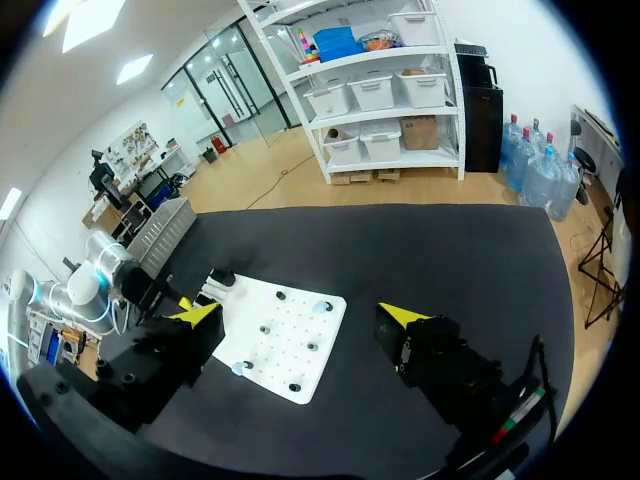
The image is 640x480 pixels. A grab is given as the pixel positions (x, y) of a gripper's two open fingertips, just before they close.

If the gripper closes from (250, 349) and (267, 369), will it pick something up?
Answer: No

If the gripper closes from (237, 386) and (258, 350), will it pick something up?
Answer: Yes

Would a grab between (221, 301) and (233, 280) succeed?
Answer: No

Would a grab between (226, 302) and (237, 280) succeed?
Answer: No

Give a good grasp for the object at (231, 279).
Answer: [[219, 292], [231, 268]]

